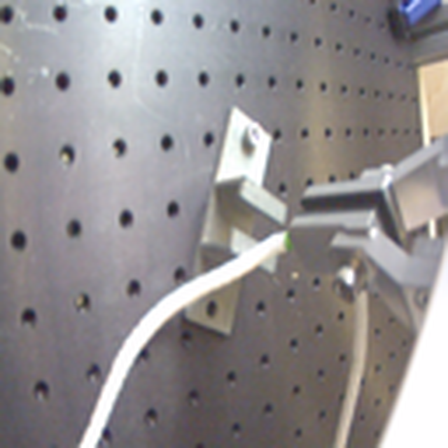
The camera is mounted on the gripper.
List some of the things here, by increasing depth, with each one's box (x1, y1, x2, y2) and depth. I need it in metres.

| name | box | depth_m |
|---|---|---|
| metal bracket | [186, 108, 287, 336] | 0.166 |
| metal bracket | [410, 4, 448, 66] | 0.330 |

